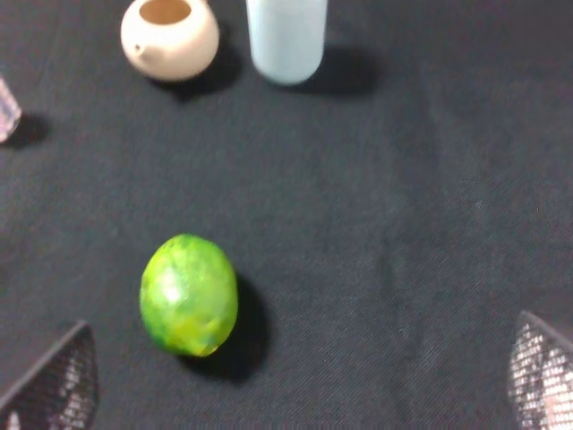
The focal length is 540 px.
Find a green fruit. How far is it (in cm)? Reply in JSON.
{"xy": [188, 293], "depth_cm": 33.0}
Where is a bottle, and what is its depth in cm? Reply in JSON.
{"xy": [287, 29], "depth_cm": 45.7}
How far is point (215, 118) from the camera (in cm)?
48.4
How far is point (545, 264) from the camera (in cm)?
40.3
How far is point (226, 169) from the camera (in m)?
0.453
